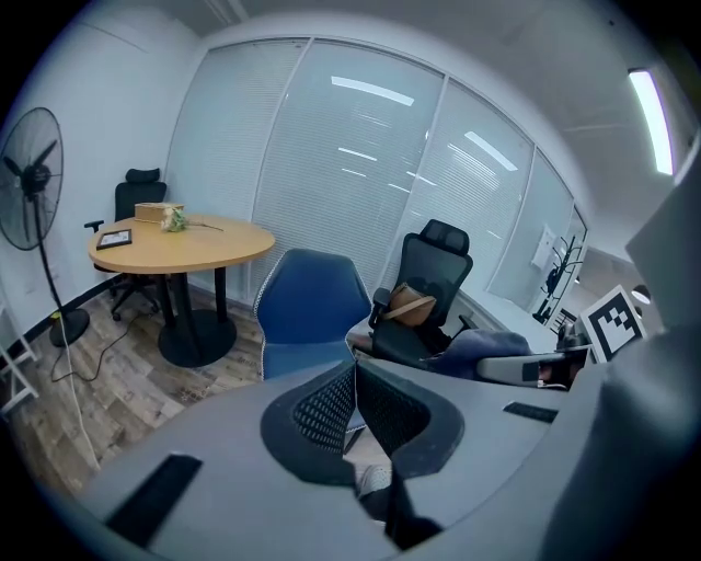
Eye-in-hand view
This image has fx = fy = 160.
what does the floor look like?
wood plank pattern
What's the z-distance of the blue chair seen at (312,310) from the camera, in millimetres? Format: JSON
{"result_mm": 609}
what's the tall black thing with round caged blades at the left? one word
fan
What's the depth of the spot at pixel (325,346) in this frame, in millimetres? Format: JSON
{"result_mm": 687}
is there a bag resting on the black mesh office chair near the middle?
yes, a brown one
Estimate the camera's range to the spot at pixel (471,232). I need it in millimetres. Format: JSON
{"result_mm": 1146}
